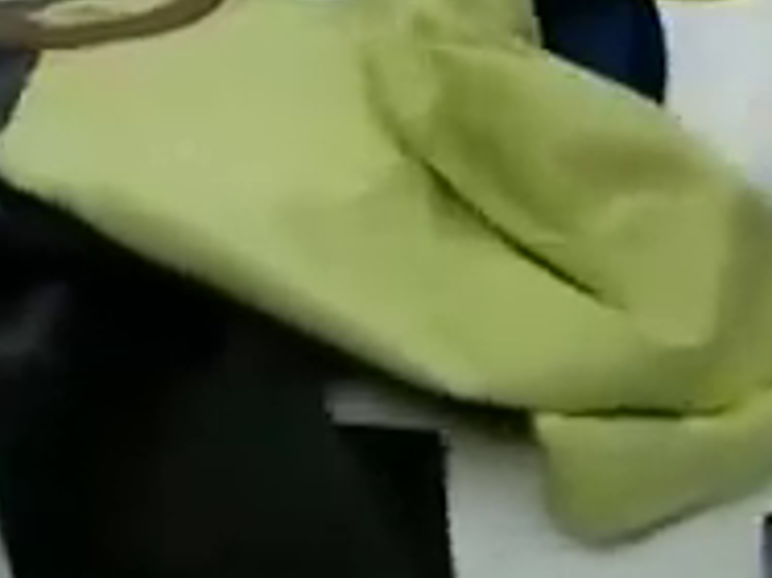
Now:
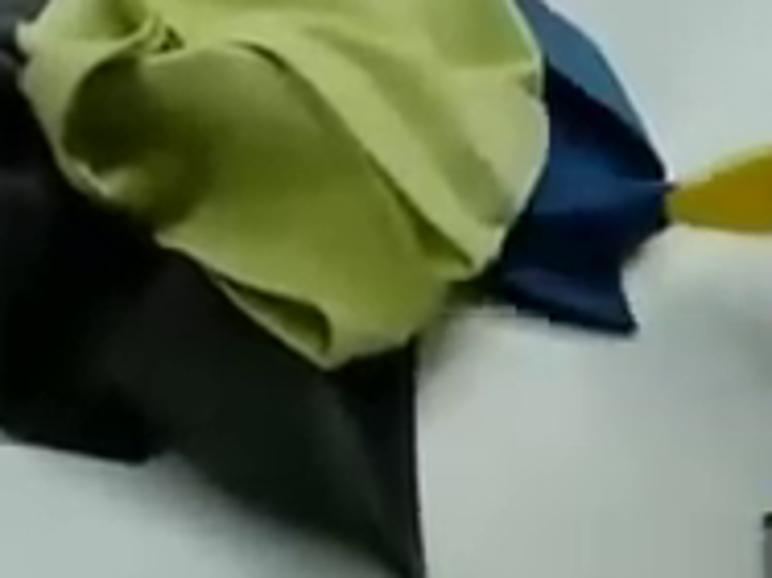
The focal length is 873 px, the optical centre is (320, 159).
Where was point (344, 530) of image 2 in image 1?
out of view
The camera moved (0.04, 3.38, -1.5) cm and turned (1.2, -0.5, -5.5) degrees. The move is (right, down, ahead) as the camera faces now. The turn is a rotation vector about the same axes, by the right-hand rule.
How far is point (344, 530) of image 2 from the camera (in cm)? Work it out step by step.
Match in image 1: out of view, so can't triangulate
Depth ≈ 18.7 cm
